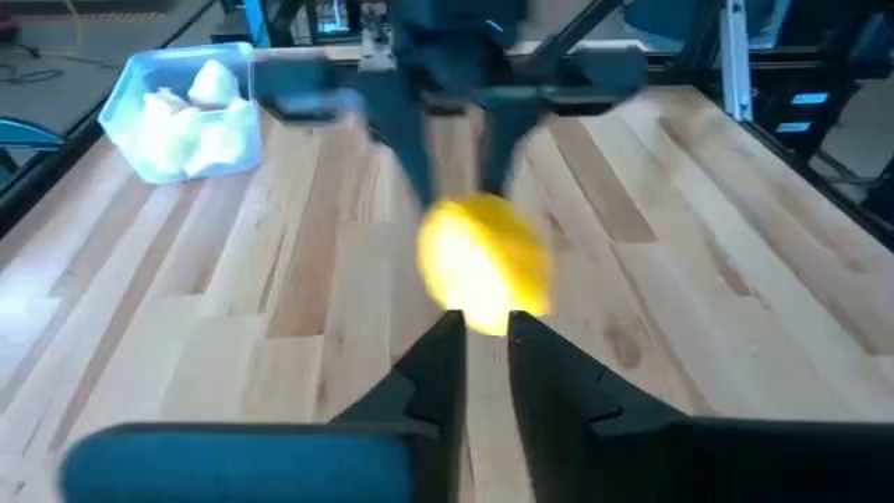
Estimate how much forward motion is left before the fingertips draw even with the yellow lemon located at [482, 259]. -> 7.3 centimeters
